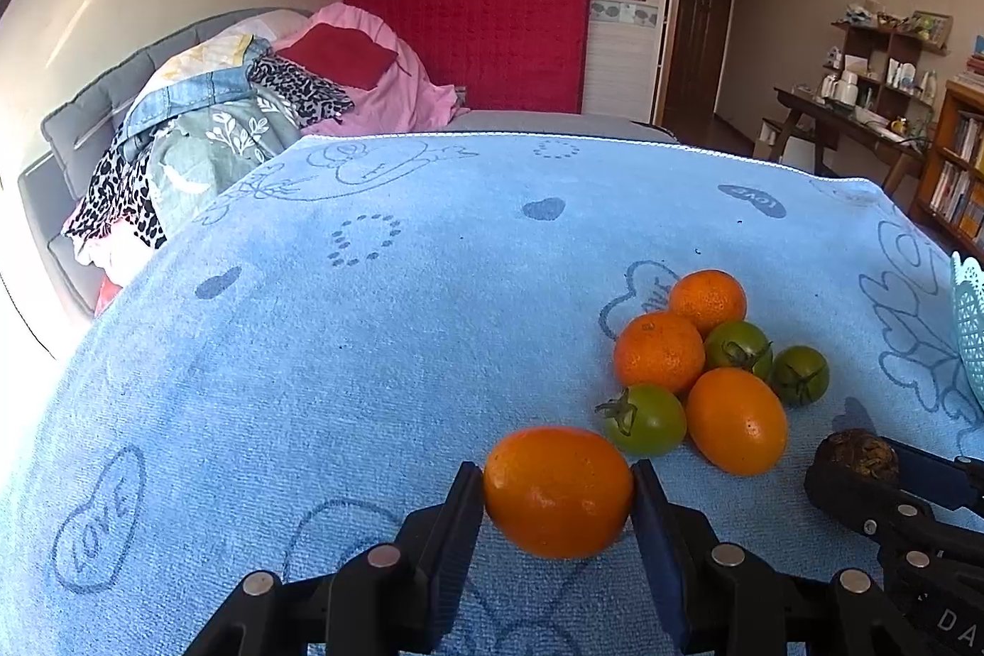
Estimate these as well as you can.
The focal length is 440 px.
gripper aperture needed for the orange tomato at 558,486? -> About 3.8 cm.
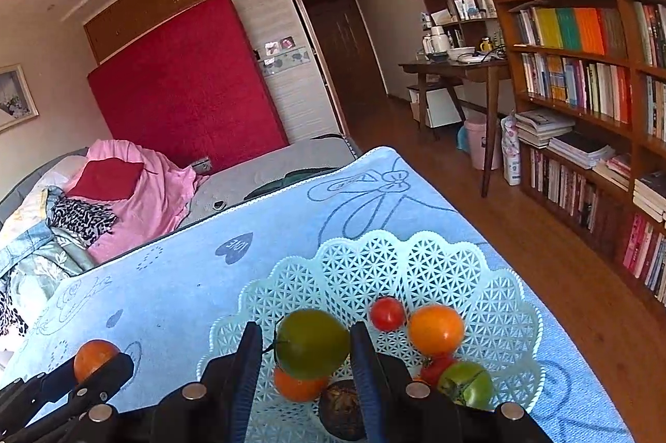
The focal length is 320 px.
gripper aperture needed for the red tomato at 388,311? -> About 2.7 cm.
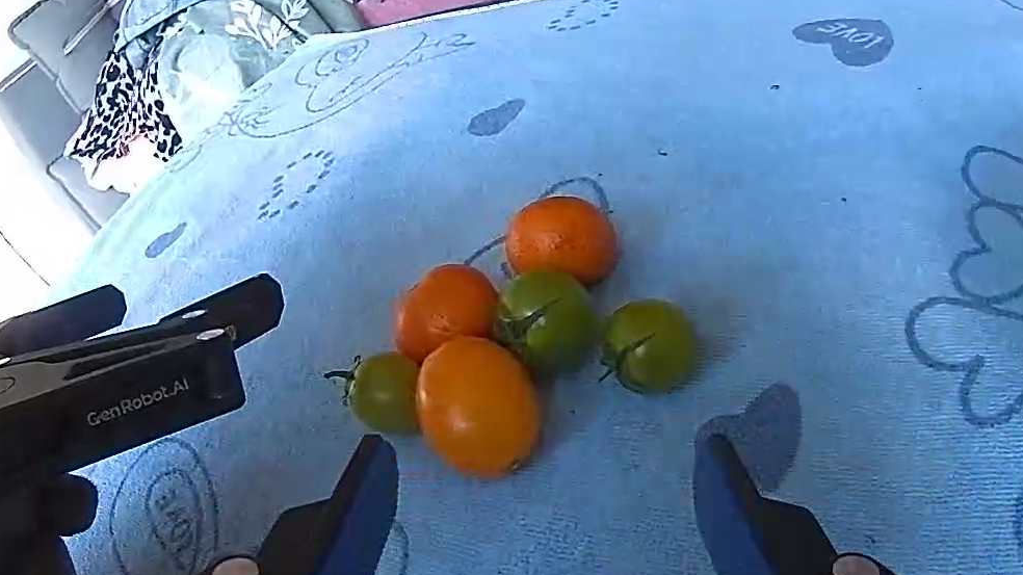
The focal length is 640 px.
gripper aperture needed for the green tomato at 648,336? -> About 2.9 cm.
